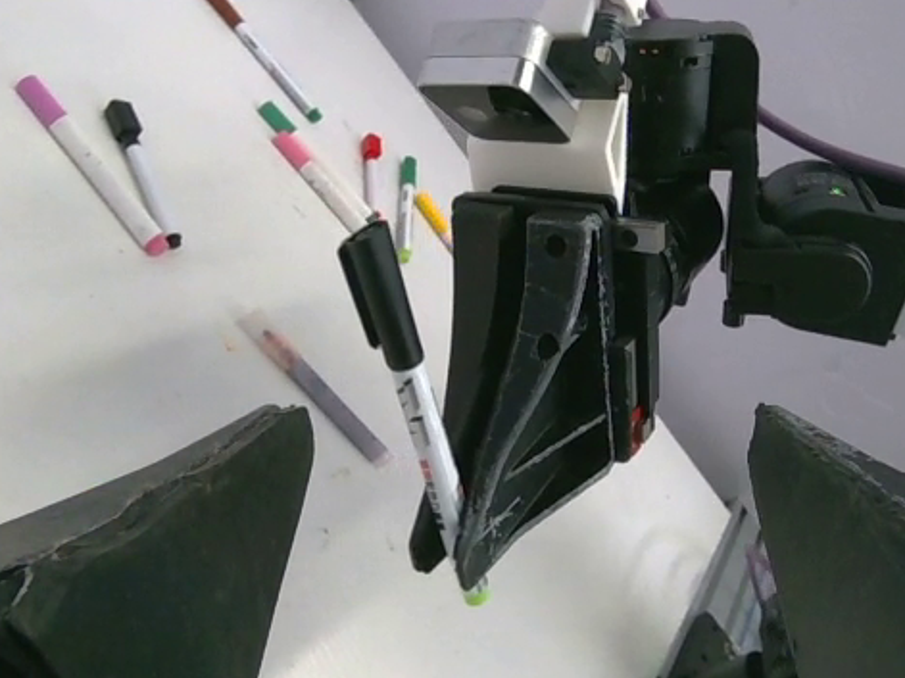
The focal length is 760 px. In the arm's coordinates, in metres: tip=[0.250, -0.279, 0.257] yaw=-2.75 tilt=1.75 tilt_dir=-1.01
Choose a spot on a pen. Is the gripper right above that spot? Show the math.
Pen: at (367, 258)
Spot straight below the gripper: below the image
Offset right in the image ≈ -0.033 m
Offset up in the image ≈ 0.056 m
Image right, in the arm's axes = (cos(yaw), sin(yaw)) = (cos(-2.75), sin(-2.75)) = (-0.924, -0.382)
Image up, in the arm's axes = (-sin(yaw), cos(yaw)) = (0.382, -0.924)
Move = offset right × image right + offset up × image up = -0.033 × (-0.924, -0.382) + 0.056 × (0.382, -0.924) = (0.052, -0.039) m
Target = tip + move = (0.250, -0.279) + (0.052, -0.039) = (0.302, -0.318) m
Length of the move = √(0.052² + (-0.039)²) = 0.065 m
Lined up (within 0.02 m)? 0.065 ≥ 0.02, so no
